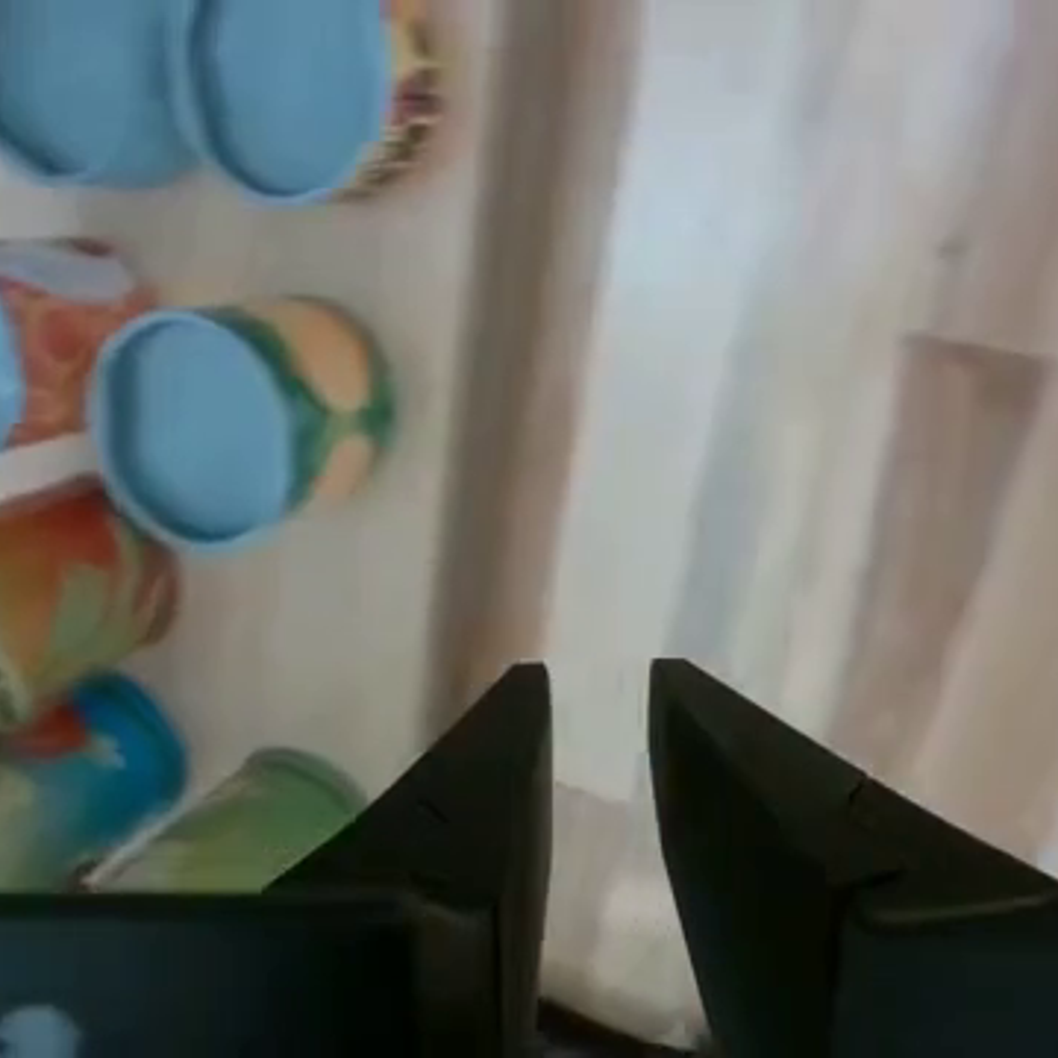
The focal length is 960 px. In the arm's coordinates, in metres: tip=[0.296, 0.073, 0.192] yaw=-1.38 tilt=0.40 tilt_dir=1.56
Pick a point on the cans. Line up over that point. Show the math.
Cans: at (192, 427)
Going straight down, the gripper lands at: (799, 437)
Gap right in the image ≈ -0.148 m
Gap up in the image ≈ 0.009 m
Image right, in the arm's axes = (cos(yaw), sin(yaw)) = (cos(-1.38), sin(-1.38)) = (0.190, -0.982)
Image up, in the arm's axes = (-sin(yaw), cos(yaw)) = (0.982, 0.190)
Move = gap right · image right + gap up · image up = -0.148 · (0.190, -0.982) + 0.009 · (0.982, 0.190) = (-0.019, 0.147) m
New position = tip + move = (0.296, 0.073) + (-0.019, 0.147) = (0.277, 0.220) m
Length of the move = √((-0.019)² + 0.147²) = 0.148 m
Lined up before moving (within 0.02 m)? 0.148 ≥ 0.02, so no
